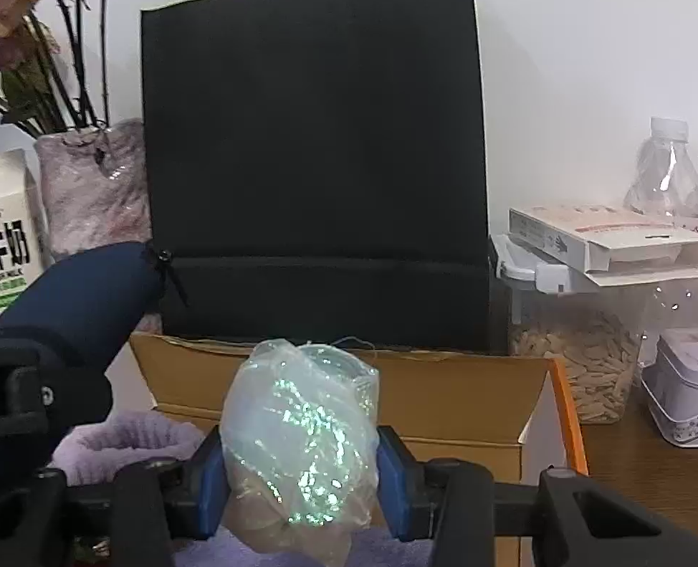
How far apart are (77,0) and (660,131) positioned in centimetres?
45.4

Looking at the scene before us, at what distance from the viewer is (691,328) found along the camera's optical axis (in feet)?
1.21

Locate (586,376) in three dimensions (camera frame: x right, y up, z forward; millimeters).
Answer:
(172, -64, 352)

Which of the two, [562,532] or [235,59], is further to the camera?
[235,59]

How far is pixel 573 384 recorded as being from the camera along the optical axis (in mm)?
355

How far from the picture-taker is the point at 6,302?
39.5cm

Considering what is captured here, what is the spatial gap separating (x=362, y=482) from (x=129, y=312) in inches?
4.49

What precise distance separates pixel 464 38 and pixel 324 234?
0.527ft

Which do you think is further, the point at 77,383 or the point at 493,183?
the point at 493,183

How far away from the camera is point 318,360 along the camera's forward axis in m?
0.14

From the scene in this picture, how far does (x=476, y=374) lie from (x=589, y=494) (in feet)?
0.86

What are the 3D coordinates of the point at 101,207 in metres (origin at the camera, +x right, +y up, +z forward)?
(-0.195, 0.063, 0.389)

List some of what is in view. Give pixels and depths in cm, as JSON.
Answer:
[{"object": "box", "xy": [445, 391], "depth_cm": 34.5}]

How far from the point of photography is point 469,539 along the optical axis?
69 millimetres

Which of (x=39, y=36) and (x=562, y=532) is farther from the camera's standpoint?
(x=39, y=36)

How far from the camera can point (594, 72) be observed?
388 millimetres

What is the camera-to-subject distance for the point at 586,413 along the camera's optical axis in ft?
1.18

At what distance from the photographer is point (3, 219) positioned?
38.0 centimetres
